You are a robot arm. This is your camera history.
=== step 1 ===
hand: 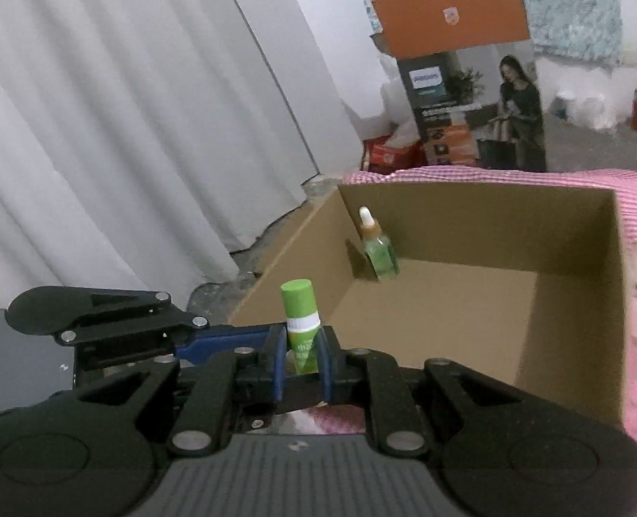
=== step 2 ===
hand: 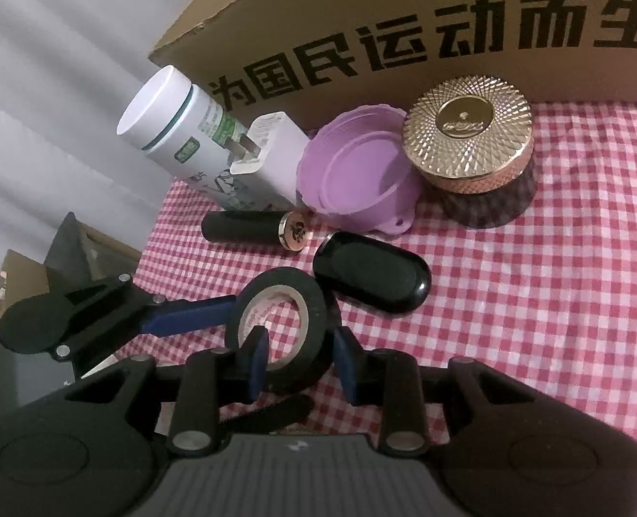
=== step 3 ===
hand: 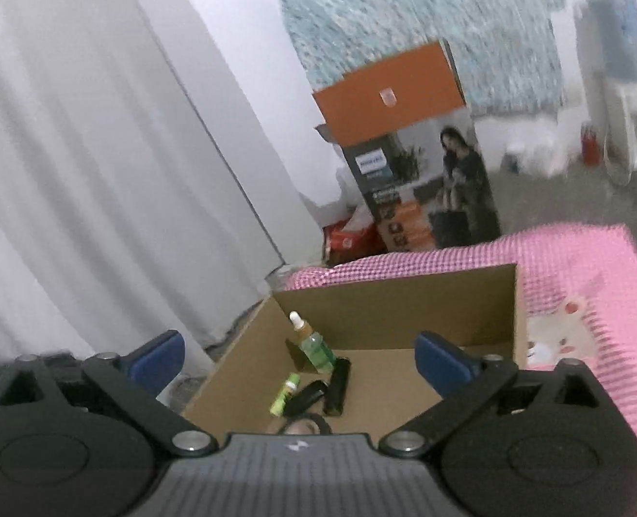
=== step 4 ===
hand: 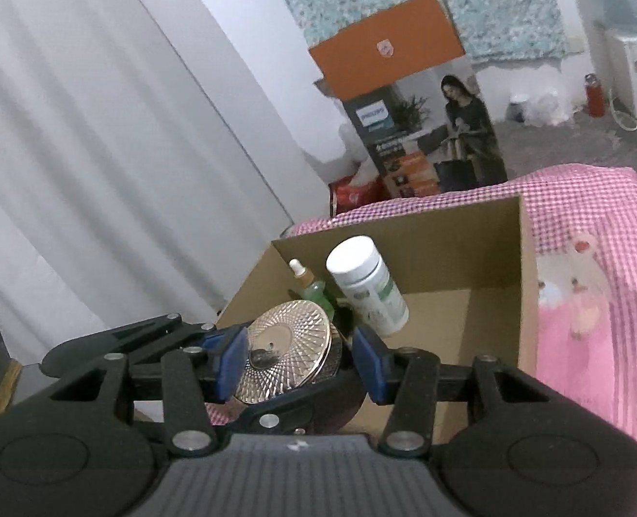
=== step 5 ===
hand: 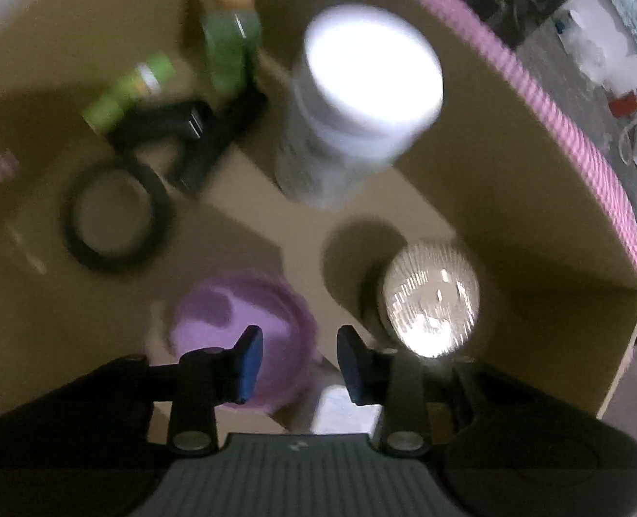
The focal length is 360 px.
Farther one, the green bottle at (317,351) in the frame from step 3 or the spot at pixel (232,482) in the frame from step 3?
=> The green bottle at (317,351) in the frame from step 3.
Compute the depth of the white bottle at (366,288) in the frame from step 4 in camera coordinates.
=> 35.5 centimetres.
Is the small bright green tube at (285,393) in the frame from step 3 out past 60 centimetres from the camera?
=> No.
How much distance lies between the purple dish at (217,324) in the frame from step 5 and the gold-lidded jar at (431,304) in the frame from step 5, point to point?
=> 13.9 centimetres.
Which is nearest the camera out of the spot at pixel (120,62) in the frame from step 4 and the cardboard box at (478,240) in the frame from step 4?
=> The cardboard box at (478,240) in the frame from step 4.
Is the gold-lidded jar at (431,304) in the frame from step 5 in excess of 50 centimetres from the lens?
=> No.
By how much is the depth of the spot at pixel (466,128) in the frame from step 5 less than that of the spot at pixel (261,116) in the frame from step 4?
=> 124.8 centimetres.
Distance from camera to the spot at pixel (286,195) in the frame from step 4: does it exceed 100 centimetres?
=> Yes.
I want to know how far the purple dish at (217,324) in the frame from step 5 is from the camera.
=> 22.9 centimetres.
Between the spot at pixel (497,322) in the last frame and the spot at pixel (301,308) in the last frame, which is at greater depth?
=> The spot at pixel (497,322) in the last frame.
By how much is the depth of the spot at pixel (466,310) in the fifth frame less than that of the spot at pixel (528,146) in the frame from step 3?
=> 126.2 centimetres.
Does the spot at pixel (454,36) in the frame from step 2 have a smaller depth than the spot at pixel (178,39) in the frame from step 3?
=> Yes.
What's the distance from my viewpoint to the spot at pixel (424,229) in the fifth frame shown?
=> 27.6 centimetres.
